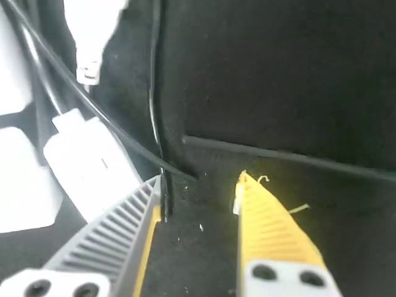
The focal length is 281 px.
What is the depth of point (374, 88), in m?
0.143
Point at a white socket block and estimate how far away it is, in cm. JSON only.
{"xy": [93, 168], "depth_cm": 14.0}
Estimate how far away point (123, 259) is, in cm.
8.3
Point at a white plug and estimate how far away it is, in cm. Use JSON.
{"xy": [93, 34], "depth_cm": 12.6}
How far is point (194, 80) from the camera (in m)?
0.139
